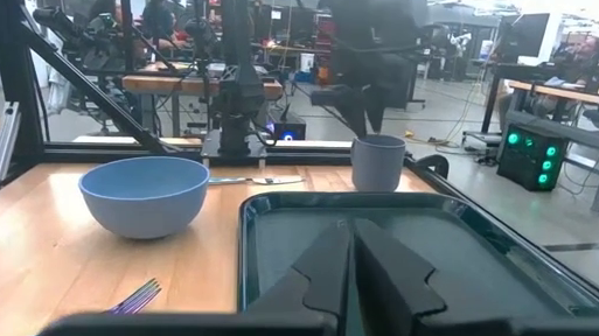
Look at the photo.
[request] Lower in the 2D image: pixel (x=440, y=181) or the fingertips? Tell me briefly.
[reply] The fingertips are lower in the 2D image.
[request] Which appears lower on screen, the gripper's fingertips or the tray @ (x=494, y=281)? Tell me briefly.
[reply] The tray @ (x=494, y=281) is lower in the 2D image.
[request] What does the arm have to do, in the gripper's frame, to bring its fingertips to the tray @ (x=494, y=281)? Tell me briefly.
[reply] Move 7.8 inches to the right, 8.0 inches down and 10.2 inches forward.
